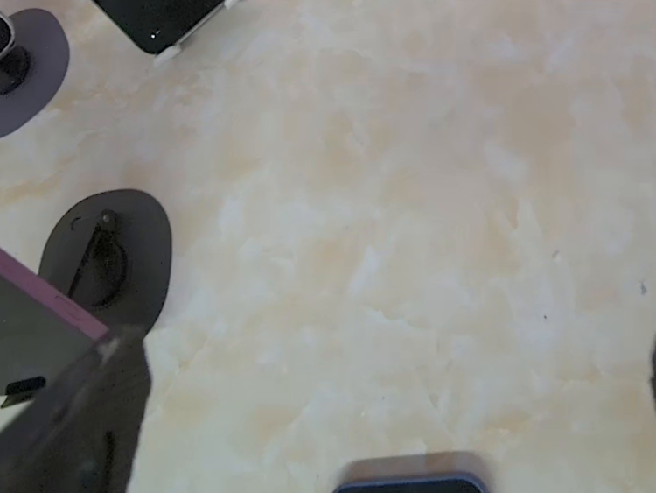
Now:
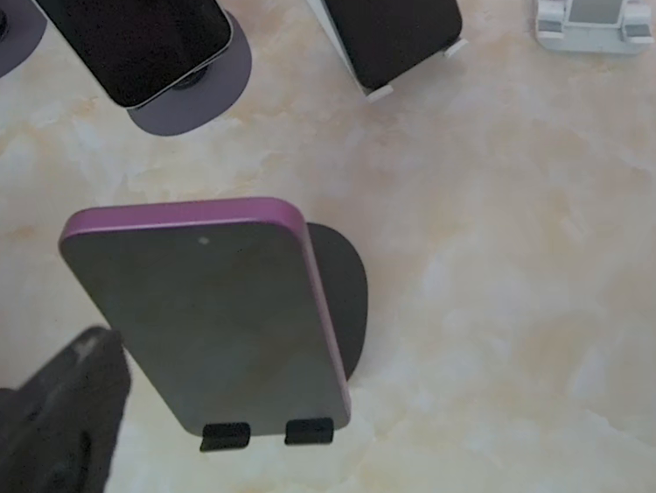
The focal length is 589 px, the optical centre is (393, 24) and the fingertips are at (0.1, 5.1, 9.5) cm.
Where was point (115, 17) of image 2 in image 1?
out of view
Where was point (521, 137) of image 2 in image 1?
[309, 68]
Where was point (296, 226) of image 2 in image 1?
out of view
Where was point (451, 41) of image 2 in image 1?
out of view
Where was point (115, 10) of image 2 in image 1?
out of view
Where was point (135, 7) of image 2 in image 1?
out of view
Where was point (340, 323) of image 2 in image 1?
[111, 275]
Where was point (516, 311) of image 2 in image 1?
[302, 230]
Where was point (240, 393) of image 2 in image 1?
[19, 353]
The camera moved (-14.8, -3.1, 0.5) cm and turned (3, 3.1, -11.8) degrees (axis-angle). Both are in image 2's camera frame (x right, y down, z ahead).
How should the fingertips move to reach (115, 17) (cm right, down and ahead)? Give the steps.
Match in image 1: out of view, so can't triangulate
Depth by eye ≈ 29.4 cm
Right of the camera = (x - centre x) * depth / focal length = (115 - 393) * 29.4 / 589 = -13.9 cm
Down from the camera = (y - centre y) * depth / focal length = (17 - 24) * 29.4 / 589 = -0.3 cm
Offset = (right, down, depth) - fingertips = (-13.9, -0.3, 29.4) - (0.1, 5.1, 9.5) = (-14.0, -5.4, 19.9) cm
Between the fingers? no
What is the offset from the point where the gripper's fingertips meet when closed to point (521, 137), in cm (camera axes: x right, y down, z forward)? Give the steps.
Match in image 1: (309, 68)
Lens distortion: small
Corrected for the turn = (309, 68) rotated by (-3, -3.1, 11.8) degrees = (265, 78)
Shift in x = 265 - 521 = -256 px
Pixels from centre = 265 - 393 = -128 px
Depth = (focal length * move right - pixels from centre * move ahead) / shift = (589 * (-14.8) - (-128) * 0.5) / (-256) = (-8717.2 - (-64)) / (-256) = -8653.2 / (-256) = 33.8 cm
Right of the camera ≈ 7.4 cm
Down from the camera ≈ 6.1 cm
Offset = (right, down, depth) - fingertips = (7.4, 6.1, 33.8) - (0.1, 5.1, 9.5) = (7.3, 1.0, 24.3) cm
Between the fingers? no
